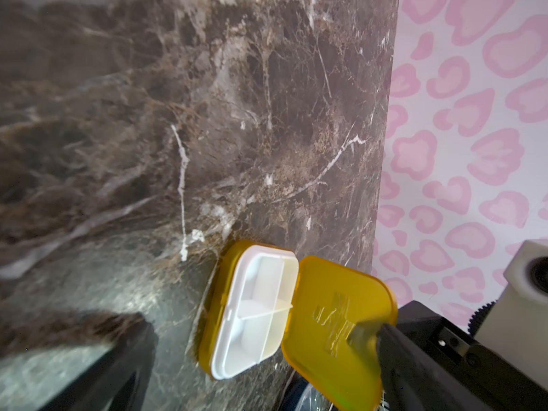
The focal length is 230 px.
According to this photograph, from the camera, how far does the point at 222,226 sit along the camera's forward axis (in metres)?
0.121

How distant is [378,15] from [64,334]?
0.382 metres

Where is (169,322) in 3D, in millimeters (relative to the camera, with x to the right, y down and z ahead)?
(-48, 50, 103)

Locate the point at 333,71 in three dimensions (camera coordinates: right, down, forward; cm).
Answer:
(5.2, -11.0, 20.4)

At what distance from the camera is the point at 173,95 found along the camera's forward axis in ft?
0.291

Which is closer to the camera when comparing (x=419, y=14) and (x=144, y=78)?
(x=144, y=78)

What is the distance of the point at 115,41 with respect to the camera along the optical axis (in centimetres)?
7.1

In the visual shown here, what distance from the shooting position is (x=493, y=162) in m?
0.412

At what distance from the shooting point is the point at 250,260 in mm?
114

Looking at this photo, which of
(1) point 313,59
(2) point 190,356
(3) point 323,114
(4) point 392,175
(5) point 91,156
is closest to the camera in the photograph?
(5) point 91,156

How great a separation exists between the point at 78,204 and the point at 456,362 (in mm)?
240

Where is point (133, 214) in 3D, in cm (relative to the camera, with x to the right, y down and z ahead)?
(-5.2, 0.3, 8.3)

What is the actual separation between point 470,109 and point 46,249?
549 millimetres

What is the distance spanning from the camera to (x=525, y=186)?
0.401 metres

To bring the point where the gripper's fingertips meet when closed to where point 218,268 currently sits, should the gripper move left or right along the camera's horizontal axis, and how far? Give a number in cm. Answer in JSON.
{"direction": "left", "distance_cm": 2.7}

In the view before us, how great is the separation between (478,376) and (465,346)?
20mm

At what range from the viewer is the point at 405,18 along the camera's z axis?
408 mm

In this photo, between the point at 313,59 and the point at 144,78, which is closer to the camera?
the point at 144,78

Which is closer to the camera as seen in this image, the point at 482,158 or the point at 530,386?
the point at 530,386

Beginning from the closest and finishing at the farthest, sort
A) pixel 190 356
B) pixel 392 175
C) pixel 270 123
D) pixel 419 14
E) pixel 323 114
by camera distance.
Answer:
pixel 190 356
pixel 270 123
pixel 323 114
pixel 419 14
pixel 392 175

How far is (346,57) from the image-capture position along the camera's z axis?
223 millimetres

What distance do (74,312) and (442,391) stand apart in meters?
0.113

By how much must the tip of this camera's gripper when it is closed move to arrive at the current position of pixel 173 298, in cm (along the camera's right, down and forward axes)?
(-4.2, -1.1, 0.7)

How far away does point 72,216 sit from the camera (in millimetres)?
68

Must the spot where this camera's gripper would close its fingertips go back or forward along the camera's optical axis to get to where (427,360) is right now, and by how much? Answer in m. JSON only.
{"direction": "back", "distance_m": 0.020}

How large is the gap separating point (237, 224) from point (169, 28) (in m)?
0.088

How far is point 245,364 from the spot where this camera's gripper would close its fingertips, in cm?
4.3
